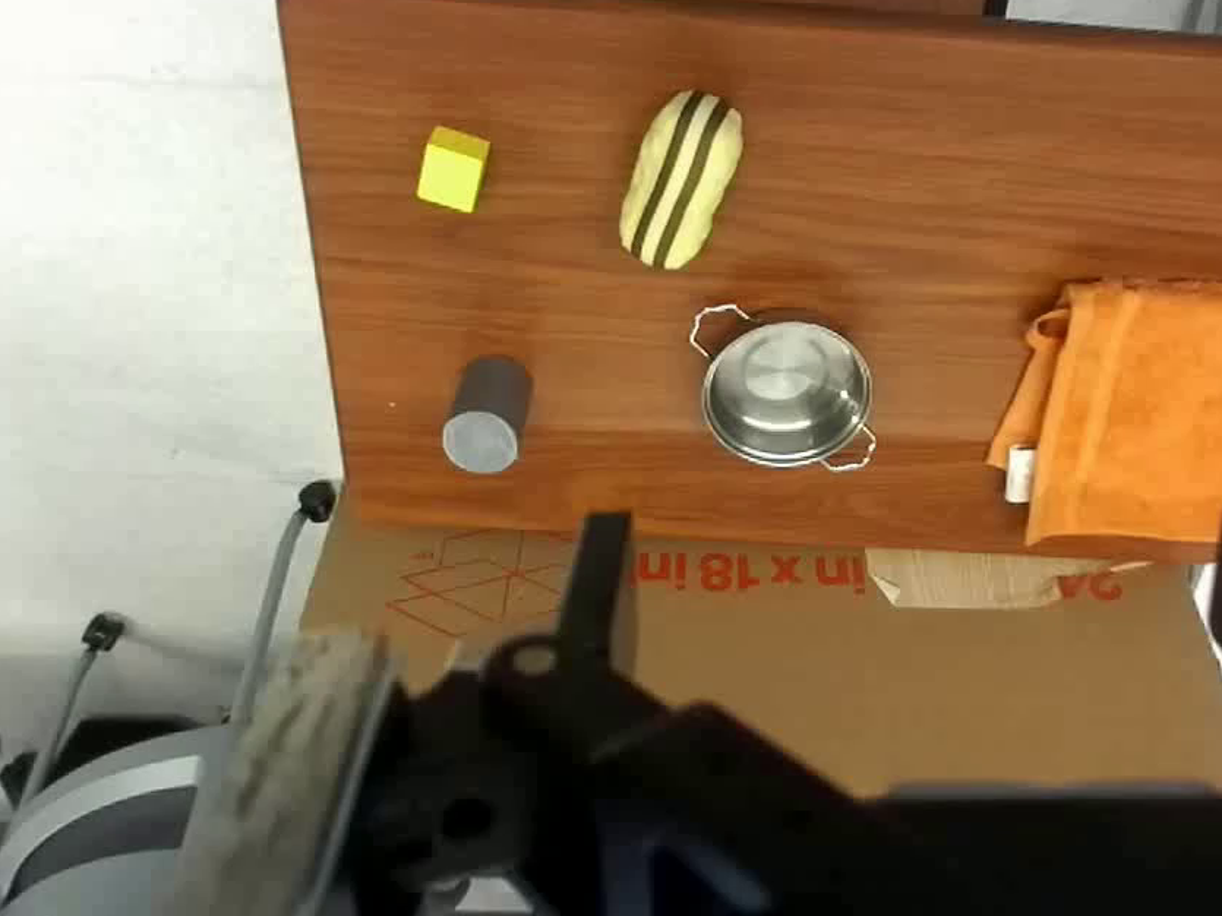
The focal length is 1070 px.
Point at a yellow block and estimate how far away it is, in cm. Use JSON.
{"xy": [452, 170], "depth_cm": 55.3}
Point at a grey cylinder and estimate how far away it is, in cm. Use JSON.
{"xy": [489, 414], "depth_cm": 61.8}
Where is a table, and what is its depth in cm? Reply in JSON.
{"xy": [941, 173], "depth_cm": 58.3}
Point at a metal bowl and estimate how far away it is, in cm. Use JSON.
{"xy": [788, 394], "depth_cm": 65.7}
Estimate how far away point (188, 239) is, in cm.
139.7
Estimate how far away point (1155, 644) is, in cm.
69.1
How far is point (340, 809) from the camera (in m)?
0.092
